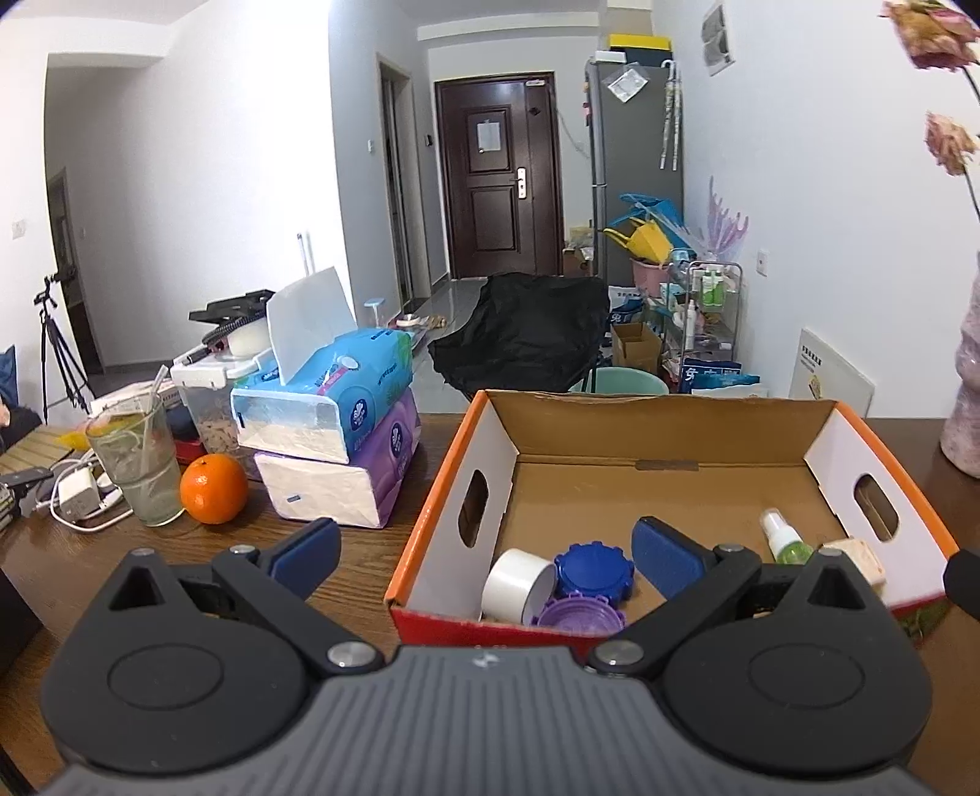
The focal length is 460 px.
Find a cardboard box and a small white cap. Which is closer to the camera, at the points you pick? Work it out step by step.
Cardboard box: at (634, 341), depth ≈ 223.2 cm
Small white cap: at (781, 534), depth ≈ 26.4 cm
Compare the depths: 26.4 < 223.2
Closer: small white cap
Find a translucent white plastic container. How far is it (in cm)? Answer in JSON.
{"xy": [206, 382], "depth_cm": 35.1}
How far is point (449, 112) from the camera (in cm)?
390.6
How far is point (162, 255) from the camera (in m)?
2.607
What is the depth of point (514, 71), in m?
3.581
